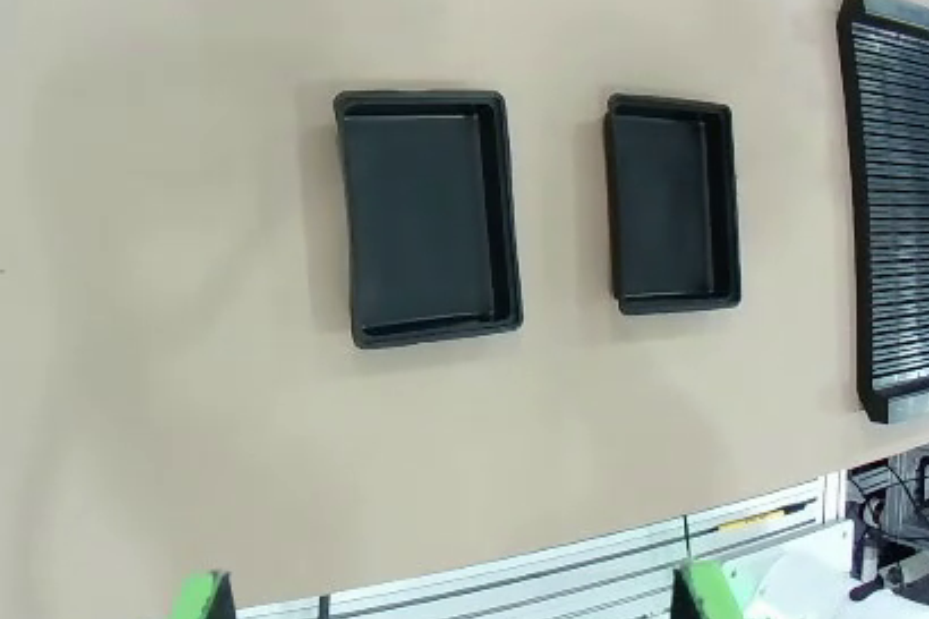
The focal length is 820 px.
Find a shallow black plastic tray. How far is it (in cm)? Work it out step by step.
Position in the image: (424, 155)
Endpoints: (420, 93), (438, 340)
Size in pixels = √((438 − 420)² + (340 − 93)²) = 248 px
Real size ≈ 18.9 cm
Distance = focal length × real size ÷ size in pixels = 820 × 18.9 ÷ 248 = 62.5 cm
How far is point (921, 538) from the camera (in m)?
1.923
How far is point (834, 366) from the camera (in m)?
0.823
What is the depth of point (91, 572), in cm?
55.5
